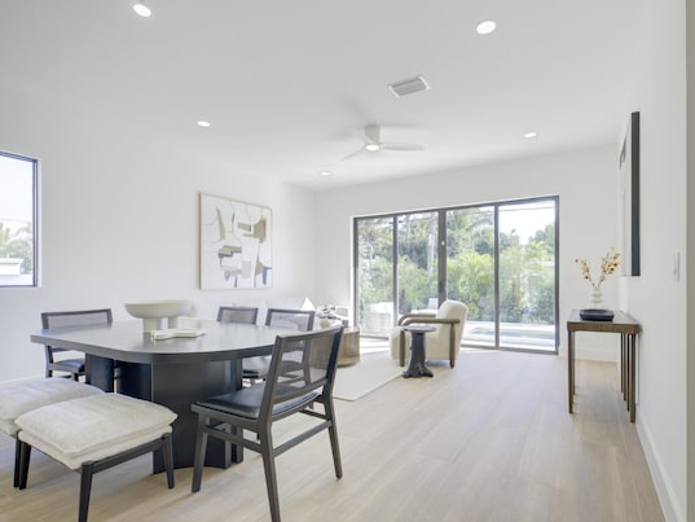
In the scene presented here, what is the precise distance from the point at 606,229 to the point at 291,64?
14.4 ft

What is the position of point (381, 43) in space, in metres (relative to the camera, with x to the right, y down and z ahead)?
(0.25, -1.59, 2.78)

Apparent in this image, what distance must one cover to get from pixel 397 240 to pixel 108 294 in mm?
4386

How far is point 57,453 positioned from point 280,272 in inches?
202

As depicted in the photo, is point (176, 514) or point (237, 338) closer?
point (176, 514)

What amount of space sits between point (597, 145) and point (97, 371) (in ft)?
19.5

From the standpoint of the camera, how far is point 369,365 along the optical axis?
4.74m

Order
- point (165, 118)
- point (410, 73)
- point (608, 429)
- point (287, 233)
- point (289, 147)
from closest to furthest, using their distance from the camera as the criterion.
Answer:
point (608, 429), point (410, 73), point (165, 118), point (289, 147), point (287, 233)

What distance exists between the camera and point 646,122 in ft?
7.51

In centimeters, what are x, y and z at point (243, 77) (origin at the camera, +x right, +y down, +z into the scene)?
(-88, -157, 332)

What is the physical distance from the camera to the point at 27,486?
6.83ft

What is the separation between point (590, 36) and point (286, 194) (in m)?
5.16

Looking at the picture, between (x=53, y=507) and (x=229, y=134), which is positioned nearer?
(x=53, y=507)

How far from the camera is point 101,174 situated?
437cm

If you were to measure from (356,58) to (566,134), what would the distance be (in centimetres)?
297

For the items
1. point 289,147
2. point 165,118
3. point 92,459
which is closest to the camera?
point 92,459

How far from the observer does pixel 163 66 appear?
317 centimetres

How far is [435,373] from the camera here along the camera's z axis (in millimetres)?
4387

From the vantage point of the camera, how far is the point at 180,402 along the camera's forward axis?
7.10ft

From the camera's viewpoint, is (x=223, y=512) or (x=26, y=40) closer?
(x=223, y=512)

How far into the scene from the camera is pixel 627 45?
106 inches

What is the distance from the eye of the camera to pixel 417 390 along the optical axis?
3.72 metres

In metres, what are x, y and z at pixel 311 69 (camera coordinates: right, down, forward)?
(-0.29, -1.58, 3.17)
